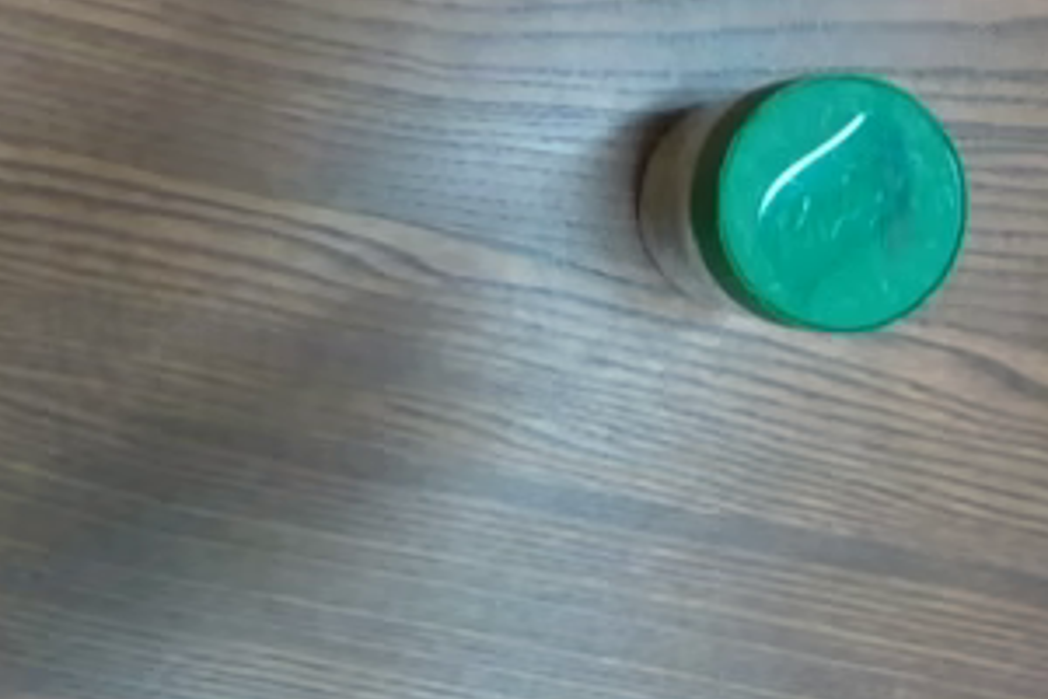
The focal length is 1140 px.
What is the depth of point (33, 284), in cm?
34.2
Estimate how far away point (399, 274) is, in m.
0.354
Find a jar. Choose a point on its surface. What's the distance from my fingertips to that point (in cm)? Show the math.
Where the fingertips would meet: at (487, 583), depth ≈ 9.5 cm
Jar: at (801, 200), depth ≈ 27.9 cm
Forward = object depth - fingertip depth = 27.9 - 9.5 = 18.4 cm
Right of the fingertips ≈ 7.5 cm
Down from the fingertips ≈ -2.9 cm
Total distance = sqrt(forward^2 + right^2 + down^2) = sqrt(18.4^2 + 7.5^2 + (-2.9)^2) = 20.1 cm
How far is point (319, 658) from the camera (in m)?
0.349
